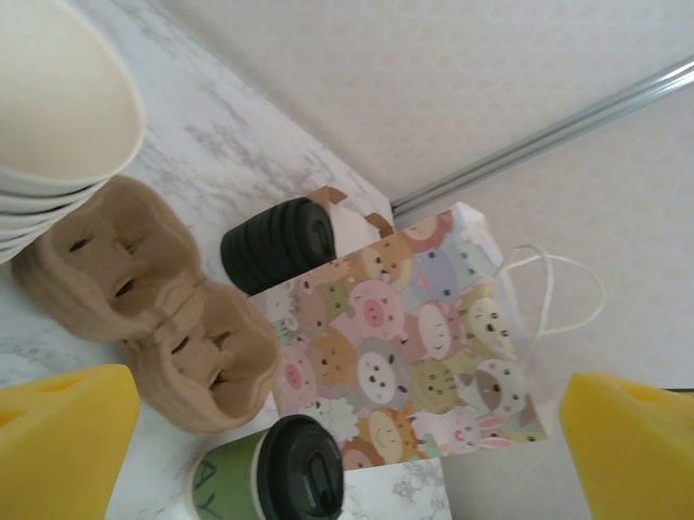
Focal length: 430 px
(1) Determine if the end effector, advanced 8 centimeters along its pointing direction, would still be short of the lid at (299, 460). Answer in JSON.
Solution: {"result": true}
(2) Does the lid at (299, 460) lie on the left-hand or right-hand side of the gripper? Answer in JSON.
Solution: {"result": "left"}
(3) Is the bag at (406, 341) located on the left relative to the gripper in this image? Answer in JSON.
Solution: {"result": false}
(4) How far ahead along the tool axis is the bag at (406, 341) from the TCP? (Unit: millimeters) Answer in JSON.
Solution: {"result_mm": 240}
